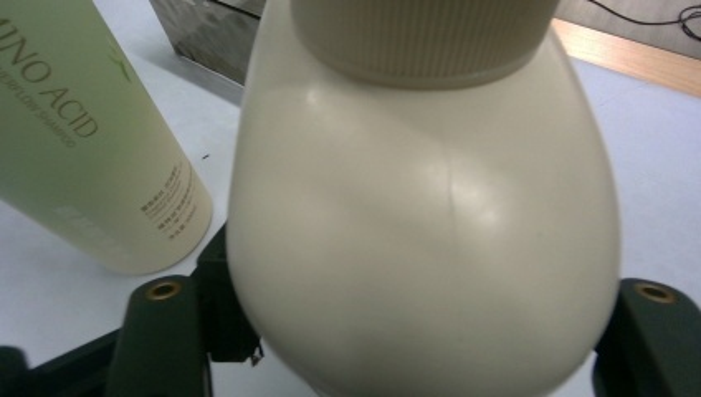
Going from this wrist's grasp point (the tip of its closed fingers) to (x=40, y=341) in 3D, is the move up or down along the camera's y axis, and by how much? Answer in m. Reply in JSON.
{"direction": "down", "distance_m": 0.074}

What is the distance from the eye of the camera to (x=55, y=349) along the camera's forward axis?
198mm

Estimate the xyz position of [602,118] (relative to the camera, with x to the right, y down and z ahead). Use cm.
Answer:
(20.5, -6.5, 28.9)

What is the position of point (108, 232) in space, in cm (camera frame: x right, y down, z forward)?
(-11.8, 1.7, 17.4)

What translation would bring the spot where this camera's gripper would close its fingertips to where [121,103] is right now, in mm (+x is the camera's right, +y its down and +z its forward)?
(-102, -45, 34)

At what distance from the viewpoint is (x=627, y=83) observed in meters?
0.31

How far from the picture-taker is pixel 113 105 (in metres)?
0.14

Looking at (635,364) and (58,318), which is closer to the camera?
(635,364)

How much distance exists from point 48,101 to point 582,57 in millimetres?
429

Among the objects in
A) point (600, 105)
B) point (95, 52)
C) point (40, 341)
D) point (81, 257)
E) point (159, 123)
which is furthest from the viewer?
point (600, 105)

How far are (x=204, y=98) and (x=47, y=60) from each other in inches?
7.77

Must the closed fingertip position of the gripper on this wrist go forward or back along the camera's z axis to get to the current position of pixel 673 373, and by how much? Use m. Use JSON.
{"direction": "back", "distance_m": 0.061}

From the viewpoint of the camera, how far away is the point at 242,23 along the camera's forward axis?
246 millimetres

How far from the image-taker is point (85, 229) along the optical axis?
167 mm

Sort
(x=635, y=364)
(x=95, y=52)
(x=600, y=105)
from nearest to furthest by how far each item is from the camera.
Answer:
(x=635, y=364) < (x=95, y=52) < (x=600, y=105)

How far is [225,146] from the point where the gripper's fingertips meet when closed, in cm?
20.0

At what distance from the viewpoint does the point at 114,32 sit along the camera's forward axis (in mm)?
358

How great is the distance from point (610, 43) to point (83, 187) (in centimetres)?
47.5

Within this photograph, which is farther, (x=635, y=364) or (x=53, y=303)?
(x=53, y=303)

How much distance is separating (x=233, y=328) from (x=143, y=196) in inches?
4.89

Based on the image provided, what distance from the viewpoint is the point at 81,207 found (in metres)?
0.15

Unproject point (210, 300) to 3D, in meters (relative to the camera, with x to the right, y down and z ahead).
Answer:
(-0.030, 0.022, 0.076)

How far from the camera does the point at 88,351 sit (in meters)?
0.07

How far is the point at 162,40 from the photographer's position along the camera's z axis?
35.0 centimetres

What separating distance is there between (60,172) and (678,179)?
367 mm

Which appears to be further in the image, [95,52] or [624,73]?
[624,73]

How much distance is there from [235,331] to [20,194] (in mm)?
126
